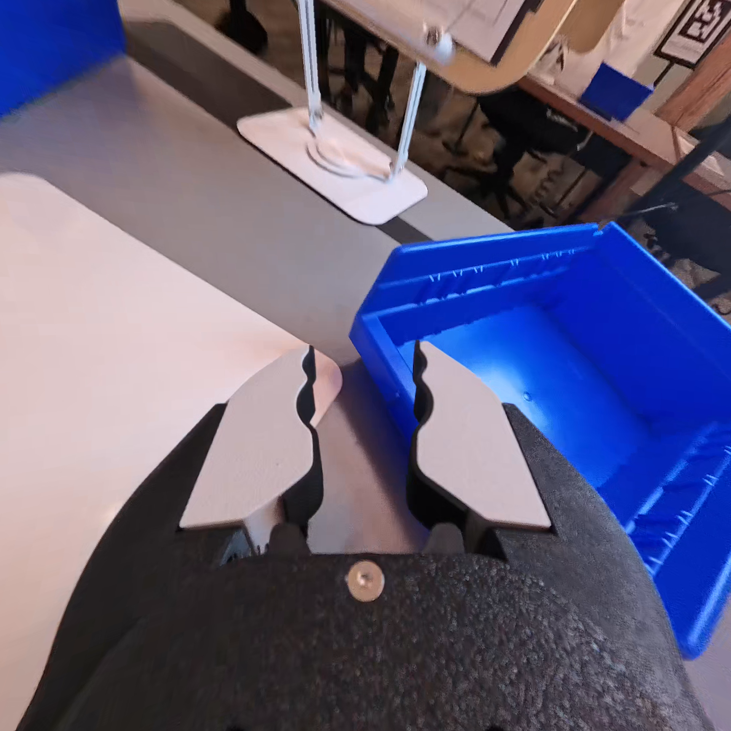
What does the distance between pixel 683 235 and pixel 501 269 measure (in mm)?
1878

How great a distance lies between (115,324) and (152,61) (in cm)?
43.1

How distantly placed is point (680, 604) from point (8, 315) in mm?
408

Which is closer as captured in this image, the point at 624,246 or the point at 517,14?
the point at 517,14

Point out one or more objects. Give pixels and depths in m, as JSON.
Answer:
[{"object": "empty blue bin", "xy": [632, 300], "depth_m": 0.311}]

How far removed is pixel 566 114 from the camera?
112.0cm

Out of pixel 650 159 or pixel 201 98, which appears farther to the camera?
pixel 650 159

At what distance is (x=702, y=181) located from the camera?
1031mm

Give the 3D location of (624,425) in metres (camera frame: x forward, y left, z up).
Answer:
(0.310, -0.262, -0.061)

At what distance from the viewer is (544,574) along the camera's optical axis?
0.176ft

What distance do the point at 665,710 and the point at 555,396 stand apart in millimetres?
302

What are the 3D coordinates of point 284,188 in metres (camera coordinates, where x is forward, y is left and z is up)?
(0.351, 0.093, 0.202)

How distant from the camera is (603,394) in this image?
326mm

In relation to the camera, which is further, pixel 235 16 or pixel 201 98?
pixel 235 16

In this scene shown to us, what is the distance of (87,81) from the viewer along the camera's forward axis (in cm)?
34.3

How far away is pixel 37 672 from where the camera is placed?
5.06 inches

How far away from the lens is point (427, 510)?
0.239 ft

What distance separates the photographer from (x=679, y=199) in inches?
45.17
